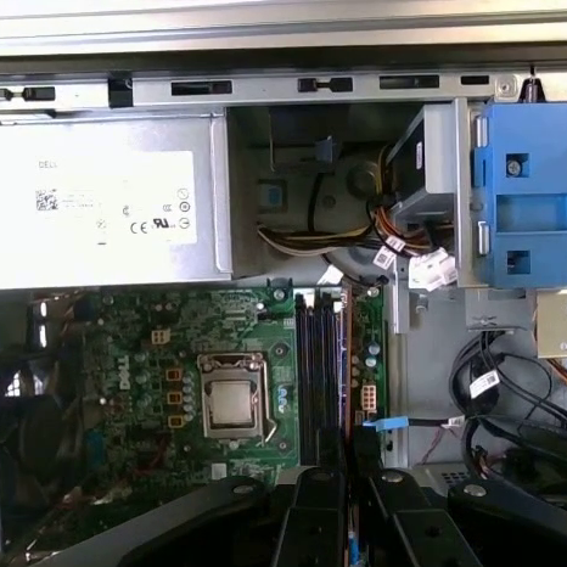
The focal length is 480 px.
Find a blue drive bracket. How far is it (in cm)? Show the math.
Pixel: (525, 167)
Endpoints: (524, 104), (528, 288)
Apparent span = √((528 − 524)² + (288 − 104)²) = 184 px
True span ≈ 8.1 cm
Distance = focal length × true span ÷ apparent span = 480 × 8.1 ÷ 184 = 21.1 cm
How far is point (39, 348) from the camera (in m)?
0.297
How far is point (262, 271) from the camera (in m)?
0.376
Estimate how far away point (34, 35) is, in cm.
20.5
